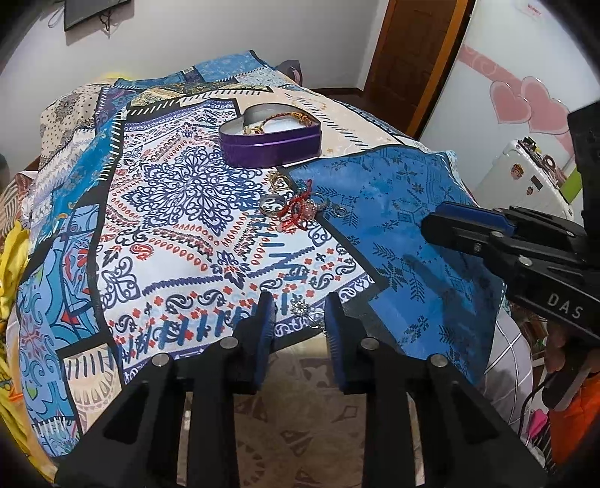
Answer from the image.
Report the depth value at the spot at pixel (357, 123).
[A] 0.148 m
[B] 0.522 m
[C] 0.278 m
C
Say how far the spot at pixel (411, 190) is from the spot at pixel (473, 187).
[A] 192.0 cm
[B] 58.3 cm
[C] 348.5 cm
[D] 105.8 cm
D
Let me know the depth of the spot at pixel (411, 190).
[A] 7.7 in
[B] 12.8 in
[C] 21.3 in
A
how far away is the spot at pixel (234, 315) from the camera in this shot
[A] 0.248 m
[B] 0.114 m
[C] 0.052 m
B
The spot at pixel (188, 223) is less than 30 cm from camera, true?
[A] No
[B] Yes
B
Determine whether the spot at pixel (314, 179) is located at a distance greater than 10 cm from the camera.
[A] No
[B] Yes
B
